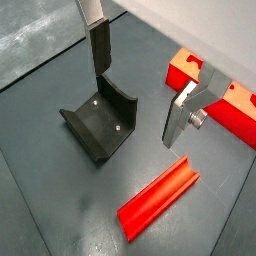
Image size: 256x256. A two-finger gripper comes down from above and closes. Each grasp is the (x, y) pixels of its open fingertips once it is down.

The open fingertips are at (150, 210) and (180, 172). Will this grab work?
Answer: No

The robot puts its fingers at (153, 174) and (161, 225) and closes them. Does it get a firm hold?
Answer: Yes

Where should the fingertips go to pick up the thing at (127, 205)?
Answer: [[148, 178], [170, 217]]

